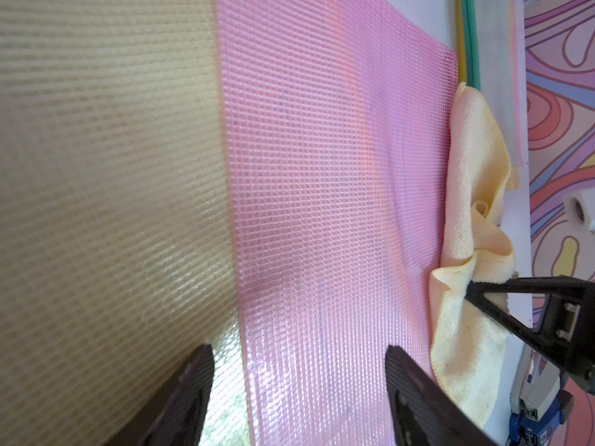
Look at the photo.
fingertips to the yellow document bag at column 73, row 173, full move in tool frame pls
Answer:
64mm left, 67mm up, 8mm forward
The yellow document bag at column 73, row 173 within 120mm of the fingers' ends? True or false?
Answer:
true
